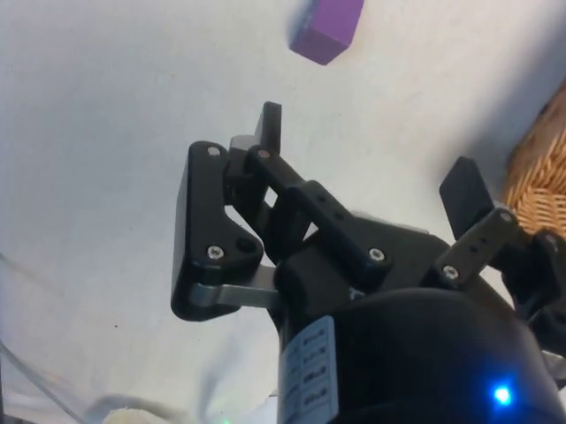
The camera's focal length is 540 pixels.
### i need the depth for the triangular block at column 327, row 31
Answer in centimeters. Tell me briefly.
About 33.7 cm.

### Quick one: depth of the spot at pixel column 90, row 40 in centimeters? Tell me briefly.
Around 37.2 cm.

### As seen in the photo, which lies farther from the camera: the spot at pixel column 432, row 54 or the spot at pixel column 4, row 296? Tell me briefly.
It would be the spot at pixel column 4, row 296.

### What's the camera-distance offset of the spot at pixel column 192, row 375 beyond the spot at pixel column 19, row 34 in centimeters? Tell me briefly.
Roughly 26.5 cm farther from the camera.

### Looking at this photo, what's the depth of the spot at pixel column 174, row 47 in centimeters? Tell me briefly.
37.5 cm.

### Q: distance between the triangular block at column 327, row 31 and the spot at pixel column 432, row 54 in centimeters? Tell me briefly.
Roughly 8.7 cm.

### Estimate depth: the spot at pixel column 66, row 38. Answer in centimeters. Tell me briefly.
37.2 cm.

